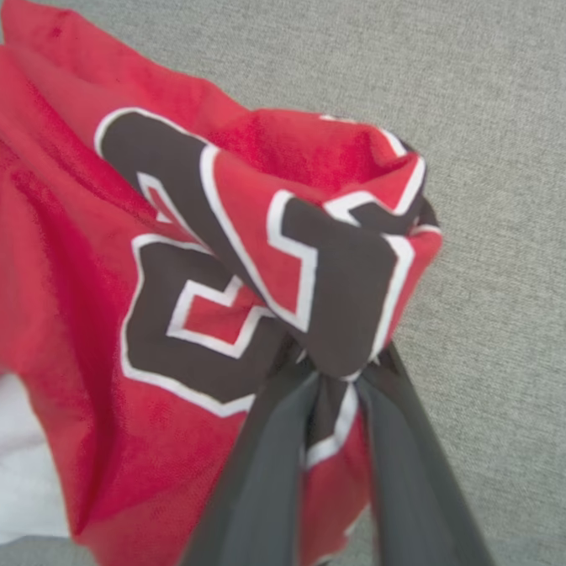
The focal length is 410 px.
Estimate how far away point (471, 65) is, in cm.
18.0
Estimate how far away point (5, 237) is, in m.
0.114
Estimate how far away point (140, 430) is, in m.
0.098
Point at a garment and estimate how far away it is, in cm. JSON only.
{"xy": [129, 238], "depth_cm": 10.7}
